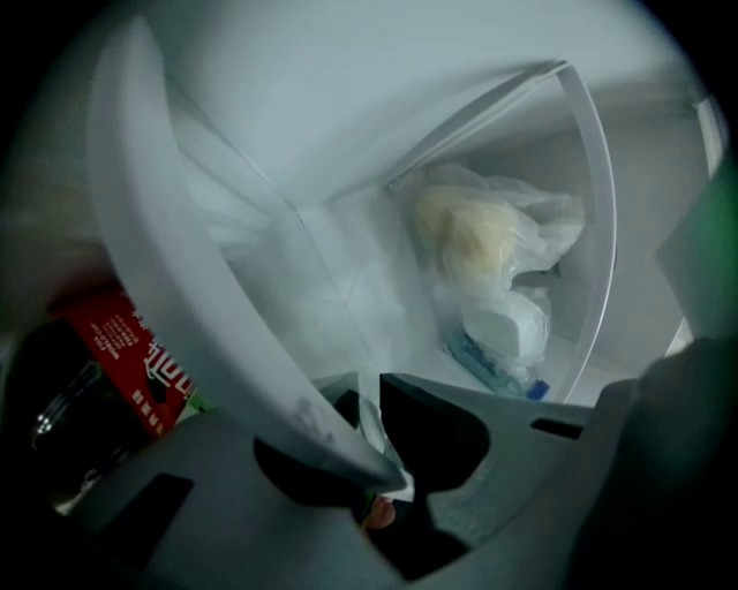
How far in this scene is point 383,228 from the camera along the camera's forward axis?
28.8cm

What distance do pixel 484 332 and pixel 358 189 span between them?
0.295 m

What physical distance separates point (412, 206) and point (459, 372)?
1.140 feet

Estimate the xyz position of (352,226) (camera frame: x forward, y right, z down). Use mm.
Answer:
(273, -26, -110)

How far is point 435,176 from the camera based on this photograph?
249 mm

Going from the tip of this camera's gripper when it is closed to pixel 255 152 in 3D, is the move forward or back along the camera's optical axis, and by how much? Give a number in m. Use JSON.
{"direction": "back", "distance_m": 0.042}

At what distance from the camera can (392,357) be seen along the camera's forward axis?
37.2 centimetres

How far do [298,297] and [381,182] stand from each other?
23.4 cm

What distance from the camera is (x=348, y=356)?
0.339 meters

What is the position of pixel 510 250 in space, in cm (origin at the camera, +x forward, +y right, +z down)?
(16.4, 16.1, -4.9)

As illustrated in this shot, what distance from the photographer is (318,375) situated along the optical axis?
329mm

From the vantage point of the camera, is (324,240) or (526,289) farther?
(324,240)

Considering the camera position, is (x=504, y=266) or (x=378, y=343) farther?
(x=378, y=343)

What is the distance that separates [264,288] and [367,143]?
9.80 inches

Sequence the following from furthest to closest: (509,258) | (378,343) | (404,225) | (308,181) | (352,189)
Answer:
(378,343) → (404,225) → (352,189) → (509,258) → (308,181)

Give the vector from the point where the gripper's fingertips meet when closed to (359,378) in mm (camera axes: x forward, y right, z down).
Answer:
(250, -28, 133)

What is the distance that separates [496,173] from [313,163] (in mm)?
294

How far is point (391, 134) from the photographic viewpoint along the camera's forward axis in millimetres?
108

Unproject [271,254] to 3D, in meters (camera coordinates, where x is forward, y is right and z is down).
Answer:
(0.248, -0.151, -0.062)

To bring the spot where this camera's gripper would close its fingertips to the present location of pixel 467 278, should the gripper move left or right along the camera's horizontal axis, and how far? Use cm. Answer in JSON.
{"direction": "right", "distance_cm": 12.7}

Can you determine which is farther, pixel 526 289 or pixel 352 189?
pixel 352 189

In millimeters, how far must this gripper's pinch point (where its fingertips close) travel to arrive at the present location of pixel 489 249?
174

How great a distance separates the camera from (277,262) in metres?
0.254

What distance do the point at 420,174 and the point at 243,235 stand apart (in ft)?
0.950

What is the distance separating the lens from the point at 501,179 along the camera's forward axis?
18.7cm

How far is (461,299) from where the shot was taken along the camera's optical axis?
0.254 metres

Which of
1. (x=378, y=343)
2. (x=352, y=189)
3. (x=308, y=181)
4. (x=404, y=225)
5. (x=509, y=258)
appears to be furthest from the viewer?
(x=378, y=343)
